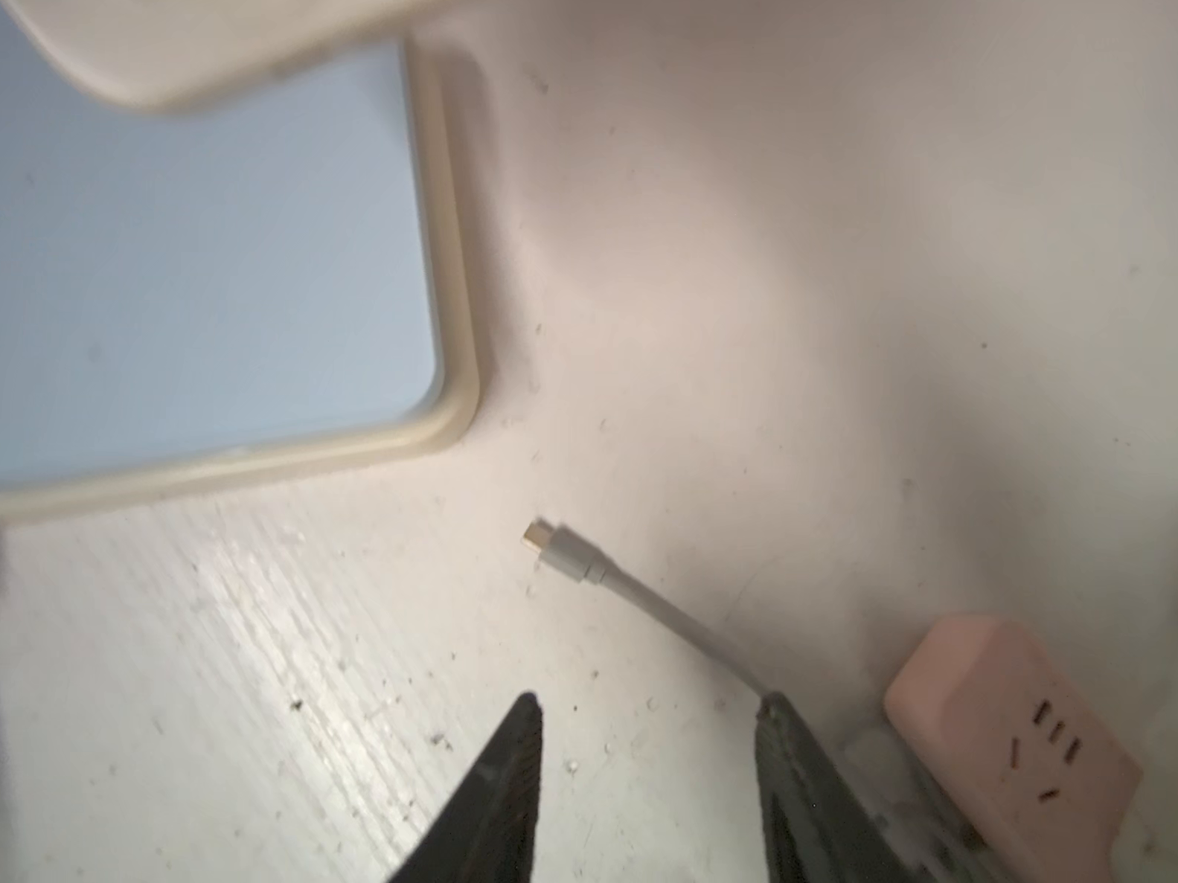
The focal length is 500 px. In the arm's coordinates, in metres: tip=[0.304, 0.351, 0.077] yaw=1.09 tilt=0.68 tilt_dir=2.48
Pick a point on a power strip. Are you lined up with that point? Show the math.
Power strip: at (1011, 725)
Where the gripper would land if it went straight down: (618, 649)
Gap right in the picture ≈ 0.111 m
Gap up in the picture ≈ -0.016 m
Picture right, in the arm's axes = (cos(yaw), sin(yaw)) = (cos(1.09), sin(1.09)) = (0.462, 0.887)
Picture up, in the arm's axes = (-sin(yaw), cos(yaw)) = (-0.887, 0.462)
Move = gap right × picture right + gap up × picture up = 0.111 × (0.462, 0.887) + (-0.016) × (-0.887, 0.462) = (0.065, 0.091) m
Goal = tip + move = (0.304, 0.351) + (0.065, 0.091) = (0.369, 0.442) m
Length of the move = √(0.065² + 0.091²) = 0.112 m
Lined up (within 0.02 m)? 0.112 ≥ 0.02, so no
